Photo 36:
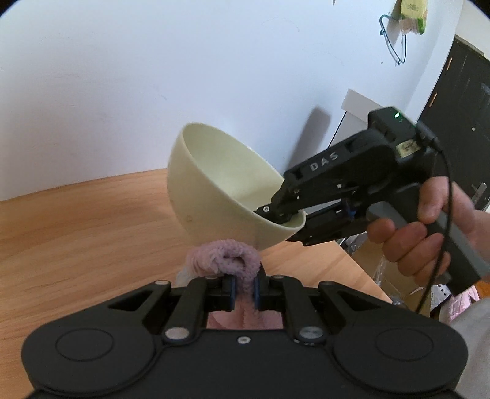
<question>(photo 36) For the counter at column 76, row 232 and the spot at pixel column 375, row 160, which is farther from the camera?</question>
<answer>Of the counter at column 76, row 232 and the spot at pixel column 375, row 160, the one sitting further away is the counter at column 76, row 232.</answer>
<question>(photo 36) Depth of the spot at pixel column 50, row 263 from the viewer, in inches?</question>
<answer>The camera depth at the spot at pixel column 50, row 263 is 8.7 inches.</answer>
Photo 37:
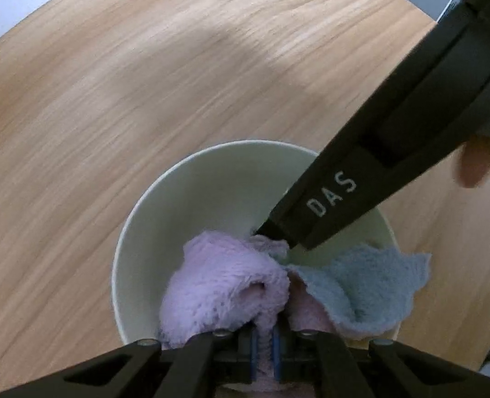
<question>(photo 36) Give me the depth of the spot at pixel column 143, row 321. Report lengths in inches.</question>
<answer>In camera coordinates, the spot at pixel column 143, row 321 has a depth of 2.4 inches.</answer>
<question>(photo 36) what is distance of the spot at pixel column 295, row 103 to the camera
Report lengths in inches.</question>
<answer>The camera sees the spot at pixel column 295, row 103 at a depth of 22.4 inches.</answer>
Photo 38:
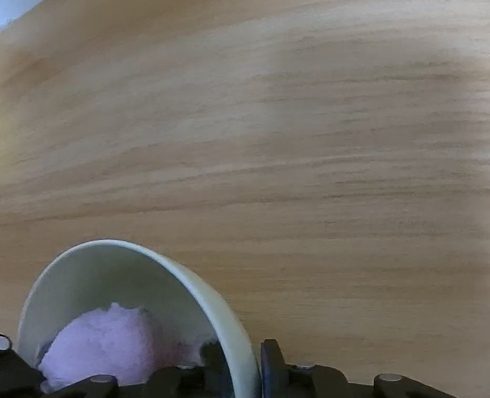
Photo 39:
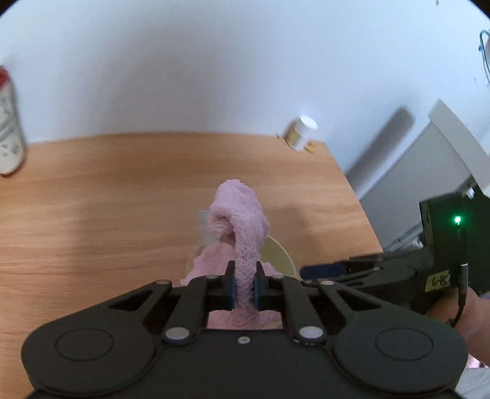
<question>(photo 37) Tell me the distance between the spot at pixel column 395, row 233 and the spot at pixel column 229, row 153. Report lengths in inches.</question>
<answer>The distance separating the spot at pixel column 395, row 233 and the spot at pixel column 229, row 153 is roughly 4.8 inches.</answer>
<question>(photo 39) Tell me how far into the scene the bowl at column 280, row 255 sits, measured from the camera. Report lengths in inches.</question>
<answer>The bowl at column 280, row 255 sits 10.0 inches from the camera.</answer>
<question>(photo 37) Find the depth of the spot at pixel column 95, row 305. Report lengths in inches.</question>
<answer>The camera sees the spot at pixel column 95, row 305 at a depth of 7.0 inches.</answer>
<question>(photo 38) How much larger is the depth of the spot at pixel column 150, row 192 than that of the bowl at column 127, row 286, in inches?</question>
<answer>The depth gap between the bowl at column 127, row 286 and the farther spot at pixel column 150, row 192 is 2.2 inches.</answer>
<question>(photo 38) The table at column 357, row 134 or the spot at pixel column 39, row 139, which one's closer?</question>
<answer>Looking at the spot at pixel column 39, row 139 and the table at column 357, row 134, the camera sits closer to the table at column 357, row 134.</answer>
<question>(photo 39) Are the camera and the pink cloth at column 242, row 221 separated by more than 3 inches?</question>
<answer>yep</answer>
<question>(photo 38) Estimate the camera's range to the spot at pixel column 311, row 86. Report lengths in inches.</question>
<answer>The camera depth at the spot at pixel column 311, row 86 is 7.2 inches.</answer>
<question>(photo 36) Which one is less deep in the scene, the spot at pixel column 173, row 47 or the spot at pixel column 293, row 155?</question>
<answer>From the camera's viewpoint, the closer of the spot at pixel column 173, row 47 and the spot at pixel column 293, row 155 is the spot at pixel column 173, row 47.</answer>
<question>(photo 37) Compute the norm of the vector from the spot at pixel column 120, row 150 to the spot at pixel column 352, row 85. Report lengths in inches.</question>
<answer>The spot at pixel column 352, row 85 lies at a distance from the spot at pixel column 120, row 150 of about 7.0 inches.</answer>
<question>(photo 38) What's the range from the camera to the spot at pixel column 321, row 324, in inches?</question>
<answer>In camera coordinates, the spot at pixel column 321, row 324 has a depth of 6.1 inches.</answer>
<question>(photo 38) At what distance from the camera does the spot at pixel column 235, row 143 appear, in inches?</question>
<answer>The distance between the lens and the spot at pixel column 235, row 143 is 7.6 inches.</answer>
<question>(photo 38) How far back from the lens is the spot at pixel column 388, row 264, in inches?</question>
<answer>In camera coordinates, the spot at pixel column 388, row 264 has a depth of 5.9 inches.</answer>
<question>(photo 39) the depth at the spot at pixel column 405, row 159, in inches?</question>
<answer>The range from the camera to the spot at pixel column 405, row 159 is 17.7 inches.</answer>
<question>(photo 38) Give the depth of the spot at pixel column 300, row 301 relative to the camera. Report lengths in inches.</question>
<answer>From where the picture was taken, the spot at pixel column 300, row 301 is about 6.4 inches away.</answer>
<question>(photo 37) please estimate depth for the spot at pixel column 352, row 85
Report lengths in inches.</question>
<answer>The image puts the spot at pixel column 352, row 85 at a depth of 9.8 inches.</answer>
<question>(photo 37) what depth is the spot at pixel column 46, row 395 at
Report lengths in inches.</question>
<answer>The camera is separated from the spot at pixel column 46, row 395 by 2.2 inches.</answer>
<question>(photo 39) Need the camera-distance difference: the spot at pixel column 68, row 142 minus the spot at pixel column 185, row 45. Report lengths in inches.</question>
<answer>Taking the spot at pixel column 185, row 45 as the reference, the spot at pixel column 68, row 142 is farther away by 1.7 inches.</answer>
